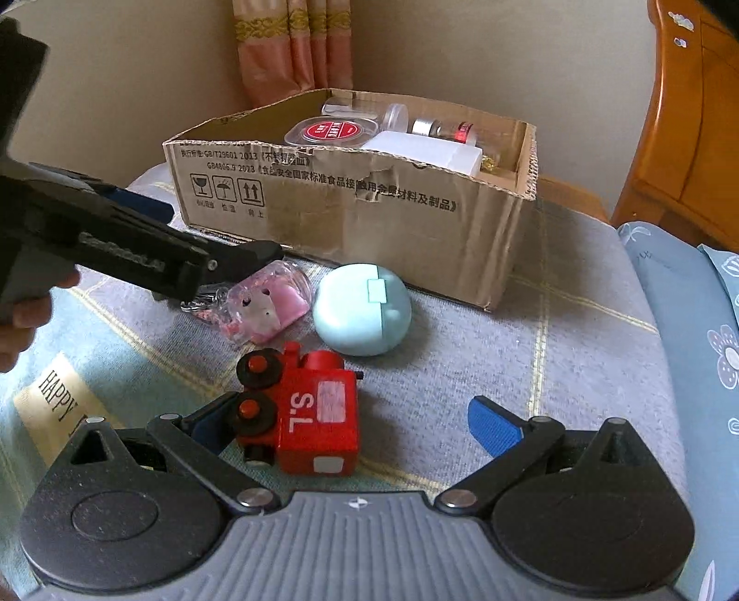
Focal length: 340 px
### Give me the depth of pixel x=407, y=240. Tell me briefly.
18.5 cm from the camera.

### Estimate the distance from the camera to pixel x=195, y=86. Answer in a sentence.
It's about 54.9 cm away.

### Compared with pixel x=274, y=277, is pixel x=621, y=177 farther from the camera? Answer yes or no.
yes

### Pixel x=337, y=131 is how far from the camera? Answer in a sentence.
It's roughly 26.1 cm from the lens.

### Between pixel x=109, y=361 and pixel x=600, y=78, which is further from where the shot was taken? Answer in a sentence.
Pixel x=600, y=78 sits farther back.

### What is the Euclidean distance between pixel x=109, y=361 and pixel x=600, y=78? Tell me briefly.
Somewhere around 99.7 cm.

